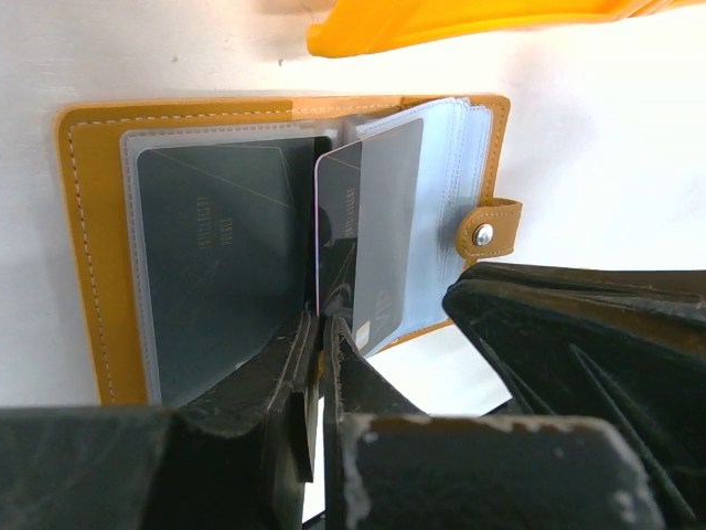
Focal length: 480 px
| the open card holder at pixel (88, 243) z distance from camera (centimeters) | 10.9 |
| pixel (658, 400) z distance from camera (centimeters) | 11.6 |
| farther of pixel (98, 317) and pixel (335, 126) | pixel (335, 126) |
